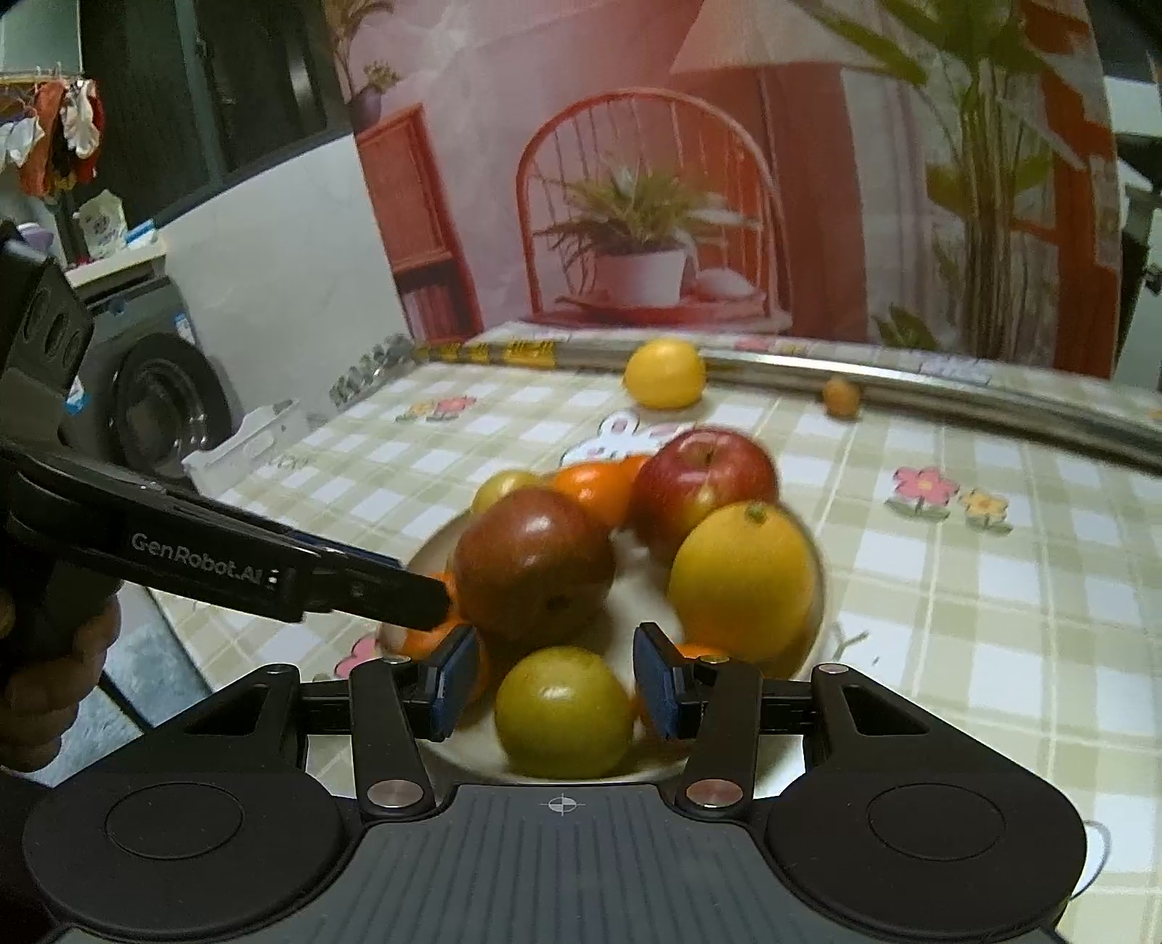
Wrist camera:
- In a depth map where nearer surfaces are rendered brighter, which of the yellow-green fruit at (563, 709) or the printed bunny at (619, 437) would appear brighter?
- The yellow-green fruit
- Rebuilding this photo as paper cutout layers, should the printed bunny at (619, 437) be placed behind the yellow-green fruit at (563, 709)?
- Yes
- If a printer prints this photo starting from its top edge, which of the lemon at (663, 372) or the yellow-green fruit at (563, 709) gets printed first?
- The lemon
